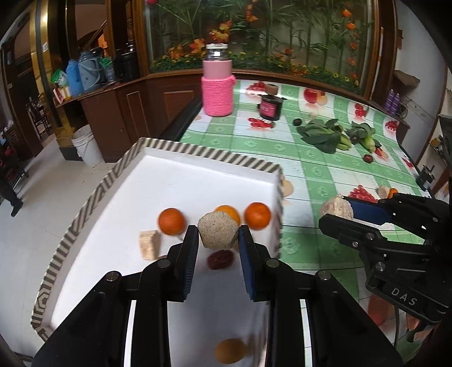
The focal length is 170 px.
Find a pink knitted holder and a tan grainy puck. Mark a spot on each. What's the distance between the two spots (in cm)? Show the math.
Pink knitted holder: pixel (217, 91), depth: about 36.2 cm
Tan grainy puck: pixel (217, 227), depth: about 11.5 cm
Offset in the image plane: about 24.7 cm
Depth offset = 36.2 - 11.5 = 24.7 cm
Distance = sqrt(offset in the image plane^2 + depth offset^2) = sqrt(24.7^2 + 24.7^2) = 34.9 cm
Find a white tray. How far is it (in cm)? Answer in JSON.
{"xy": [159, 175], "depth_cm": 25.2}
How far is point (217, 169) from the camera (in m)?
0.261
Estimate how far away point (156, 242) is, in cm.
16.8
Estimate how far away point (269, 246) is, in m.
0.182
